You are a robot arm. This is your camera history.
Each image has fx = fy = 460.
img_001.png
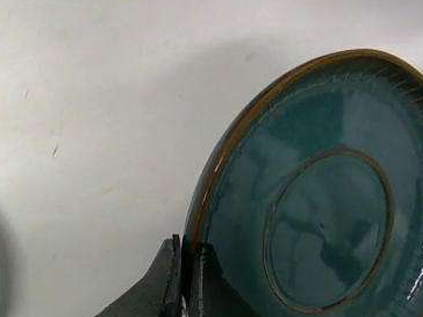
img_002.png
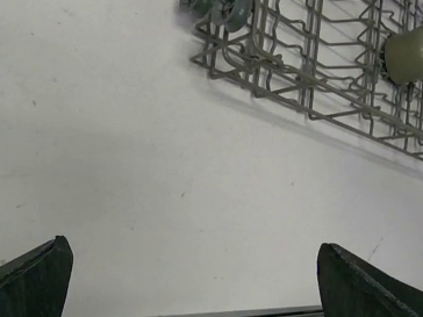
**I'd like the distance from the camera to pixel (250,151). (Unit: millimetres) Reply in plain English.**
471 mm from the camera.

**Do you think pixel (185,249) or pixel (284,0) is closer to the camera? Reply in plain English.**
Pixel (185,249) is closer to the camera.

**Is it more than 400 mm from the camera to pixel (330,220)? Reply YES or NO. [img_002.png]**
YES

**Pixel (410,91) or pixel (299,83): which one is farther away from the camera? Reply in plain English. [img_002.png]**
My answer is pixel (410,91).

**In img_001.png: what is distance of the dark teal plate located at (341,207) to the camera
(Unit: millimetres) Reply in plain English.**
Its depth is about 187 mm.

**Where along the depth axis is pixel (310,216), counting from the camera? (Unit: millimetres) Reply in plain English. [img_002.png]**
Maybe 522 mm.

